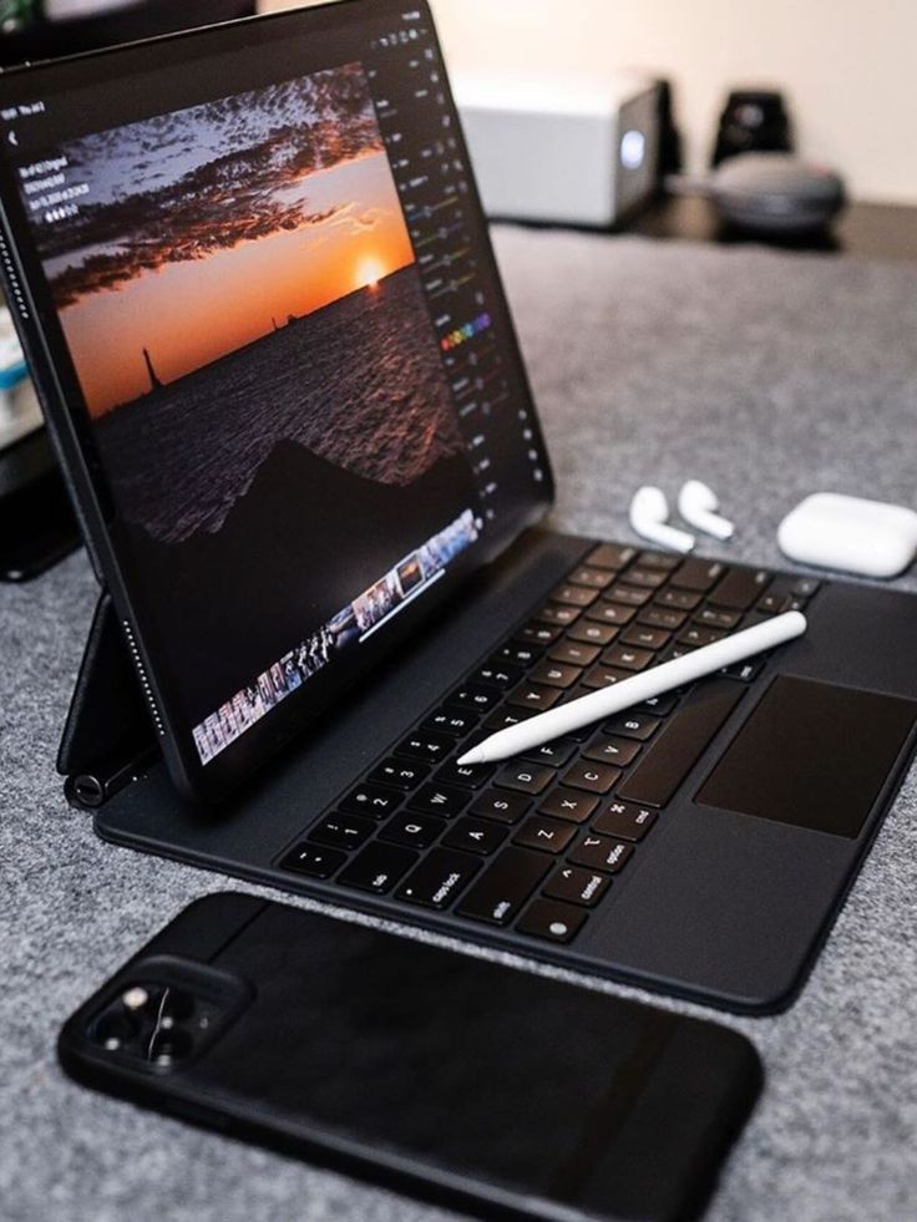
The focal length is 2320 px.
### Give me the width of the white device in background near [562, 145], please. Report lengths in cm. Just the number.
14.3

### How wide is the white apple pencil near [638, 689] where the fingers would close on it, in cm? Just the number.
1.1

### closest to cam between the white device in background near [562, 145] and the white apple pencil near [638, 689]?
white apple pencil

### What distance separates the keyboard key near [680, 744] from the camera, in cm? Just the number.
93.3

